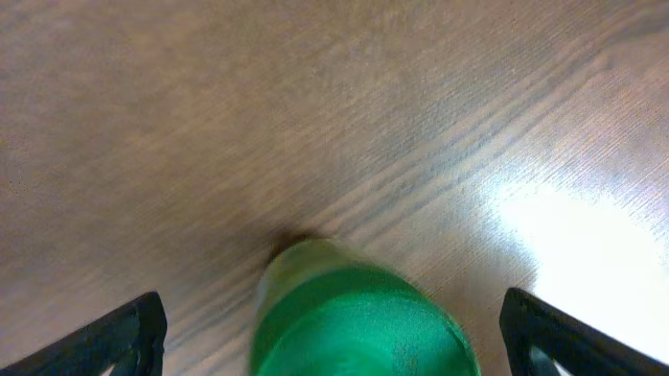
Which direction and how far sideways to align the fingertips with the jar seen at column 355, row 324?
0.6 centimetres right, roughly.
